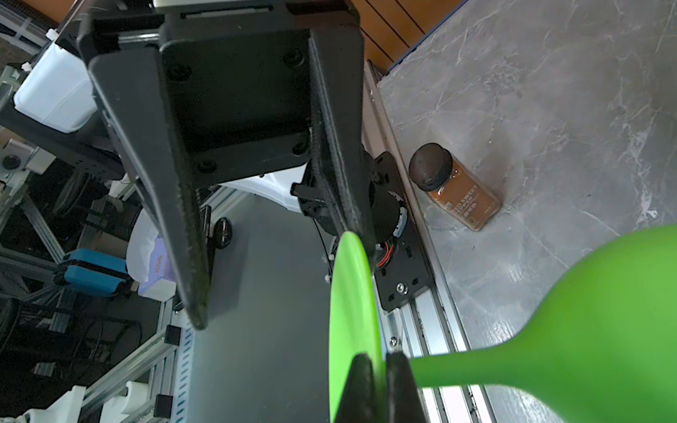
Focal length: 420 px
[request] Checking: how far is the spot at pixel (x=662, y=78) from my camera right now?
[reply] 35.4 cm
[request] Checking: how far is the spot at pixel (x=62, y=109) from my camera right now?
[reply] 37.0 cm
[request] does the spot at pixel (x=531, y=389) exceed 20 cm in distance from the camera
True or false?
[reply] false
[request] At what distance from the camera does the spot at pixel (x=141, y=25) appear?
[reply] 14.7 cm
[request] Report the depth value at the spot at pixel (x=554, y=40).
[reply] 45.3 cm
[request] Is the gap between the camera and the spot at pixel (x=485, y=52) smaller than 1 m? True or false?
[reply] true
